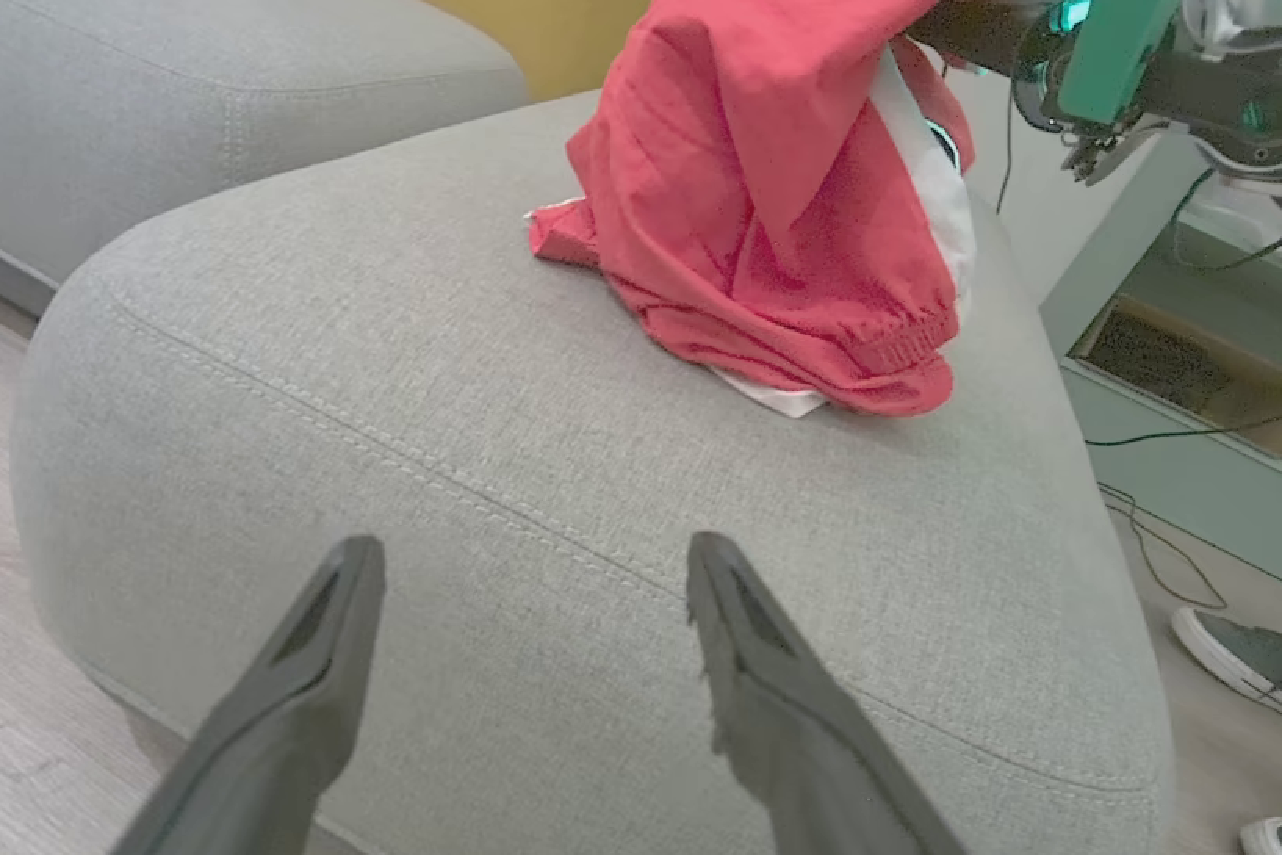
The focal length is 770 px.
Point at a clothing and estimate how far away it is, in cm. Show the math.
Pixel: (766, 220)
Edges: (606, 83), (961, 185)
Apparent size = sqrt((961 - 606)**2 + (185 - 83)**2) = 369 px
Physical size ~ 16.3 cm
Distance = focal length * physical size / apparent size = 770 * 16.3 / 369 = 34.0 cm
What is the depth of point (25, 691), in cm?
51.3
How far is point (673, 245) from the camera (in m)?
0.355
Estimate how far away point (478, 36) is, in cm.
92.8
